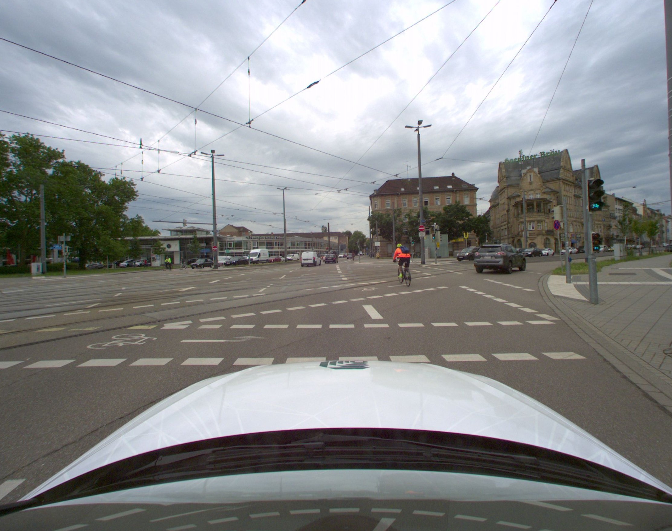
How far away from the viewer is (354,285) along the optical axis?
12.4m

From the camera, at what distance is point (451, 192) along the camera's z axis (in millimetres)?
68866

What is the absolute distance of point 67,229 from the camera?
151 feet

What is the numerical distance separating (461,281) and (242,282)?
36.9 ft

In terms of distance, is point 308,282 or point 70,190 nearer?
point 308,282

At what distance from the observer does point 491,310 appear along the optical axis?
281 inches

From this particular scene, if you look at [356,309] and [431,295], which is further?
[431,295]

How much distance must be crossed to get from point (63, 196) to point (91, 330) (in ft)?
169

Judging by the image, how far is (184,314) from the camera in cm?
722

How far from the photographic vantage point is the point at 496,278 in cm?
1398

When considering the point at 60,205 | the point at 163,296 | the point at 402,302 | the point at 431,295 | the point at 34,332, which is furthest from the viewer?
the point at 60,205

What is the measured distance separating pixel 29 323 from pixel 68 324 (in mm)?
1097

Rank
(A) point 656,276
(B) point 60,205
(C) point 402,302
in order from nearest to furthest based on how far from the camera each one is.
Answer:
(C) point 402,302 < (A) point 656,276 < (B) point 60,205

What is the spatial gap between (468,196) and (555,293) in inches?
2603

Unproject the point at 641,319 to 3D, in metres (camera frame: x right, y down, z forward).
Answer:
(5.95, 1.02, 5.70)

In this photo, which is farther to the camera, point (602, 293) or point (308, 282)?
point (308, 282)

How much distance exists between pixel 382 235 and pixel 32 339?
62035 mm

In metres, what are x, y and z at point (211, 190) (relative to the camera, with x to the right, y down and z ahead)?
(-14.68, -8.81, 34.80)

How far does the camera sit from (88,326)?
20.5 feet

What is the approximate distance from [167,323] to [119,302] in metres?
5.06

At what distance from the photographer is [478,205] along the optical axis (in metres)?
68.3

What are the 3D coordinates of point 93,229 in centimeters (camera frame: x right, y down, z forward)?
(-3890, -585, 4780)

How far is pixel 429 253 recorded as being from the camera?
51.1 m
